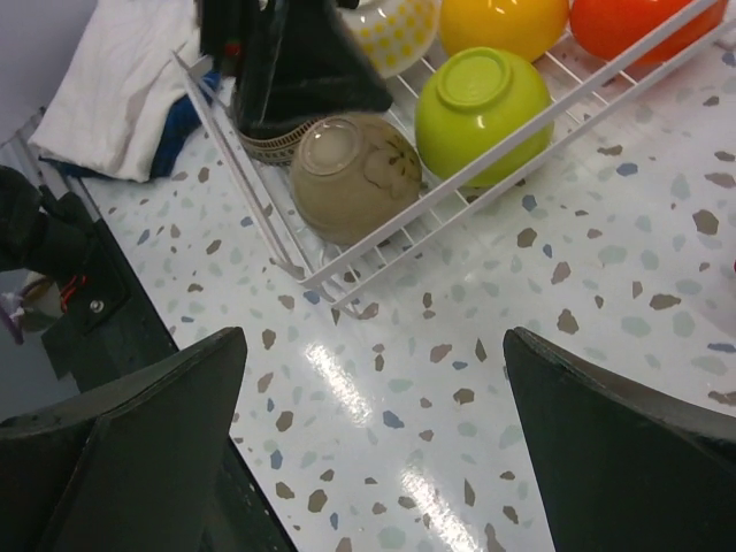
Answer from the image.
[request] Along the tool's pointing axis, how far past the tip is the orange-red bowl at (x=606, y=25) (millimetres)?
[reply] around 283 mm
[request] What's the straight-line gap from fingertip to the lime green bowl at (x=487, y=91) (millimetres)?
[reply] around 236 mm
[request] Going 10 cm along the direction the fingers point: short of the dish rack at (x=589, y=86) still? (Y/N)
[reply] Y
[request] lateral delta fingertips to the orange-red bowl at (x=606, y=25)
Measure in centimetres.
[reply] right by 17.4 cm
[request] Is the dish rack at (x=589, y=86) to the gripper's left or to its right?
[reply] right
